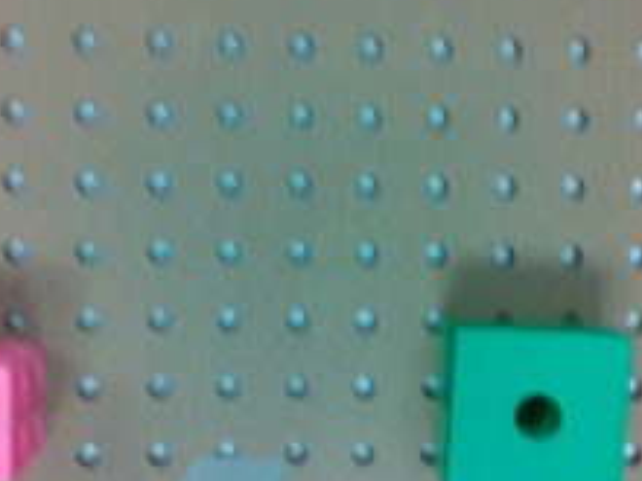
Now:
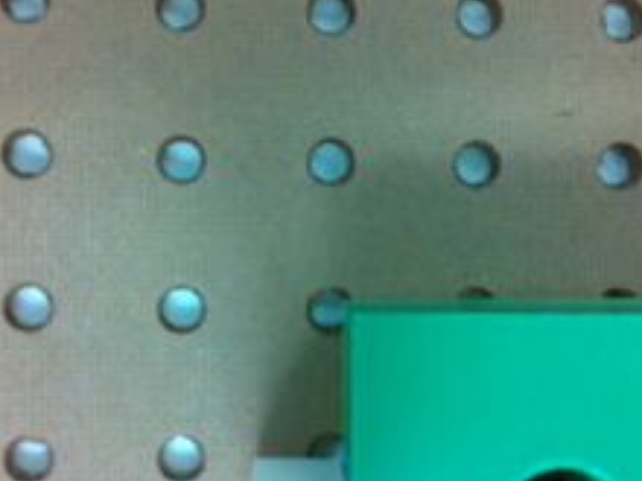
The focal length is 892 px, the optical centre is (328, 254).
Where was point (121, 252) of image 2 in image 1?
[339, 296]
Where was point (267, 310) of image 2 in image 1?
[404, 323]
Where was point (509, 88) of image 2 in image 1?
[519, 220]
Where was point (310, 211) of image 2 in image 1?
[425, 277]
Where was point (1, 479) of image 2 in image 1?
[286, 398]
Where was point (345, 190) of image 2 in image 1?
[441, 268]
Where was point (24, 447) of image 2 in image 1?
[296, 384]
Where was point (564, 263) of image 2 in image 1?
[544, 301]
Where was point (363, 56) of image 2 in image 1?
[450, 206]
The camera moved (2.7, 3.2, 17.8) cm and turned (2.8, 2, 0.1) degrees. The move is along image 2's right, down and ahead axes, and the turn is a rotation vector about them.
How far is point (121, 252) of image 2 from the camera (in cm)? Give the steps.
In image 1: (339, 296)
Lens distortion: small
With the camera's turn undone = (339, 296) rotated by (-2.8, -2, -0.1) degrees = (308, 340)
Disparity in x = 308 - 121 = 187 px
Pixels from centre = 308 - 328 = -20 px
Depth = (focal length · move right - pixels from centre · move ahead) / disparity = (892 · 2.7 - (-20) · 17.8) / 187 = (2408.4 - (-356)) / 187 = 2764.4 / 187 = 14.8 cm
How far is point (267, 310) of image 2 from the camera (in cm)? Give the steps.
In image 1: (404, 323)
Lens distortion: small
With the camera's turn undone = (404, 323) rotated by (-2.8, -2, -0.1) degrees = (373, 367)
Disparity in x = 373 - 267 = 106 px
Pixels from centre = 373 - 328 = 45 px
Depth = (focal length · move right - pixels from centre · move ahead) / disparity = (892 · 2.7 - 45 · 17.8) / 106 = (2408.4 - 801) / 106 = 1607.4 / 106 = 15.2 cm
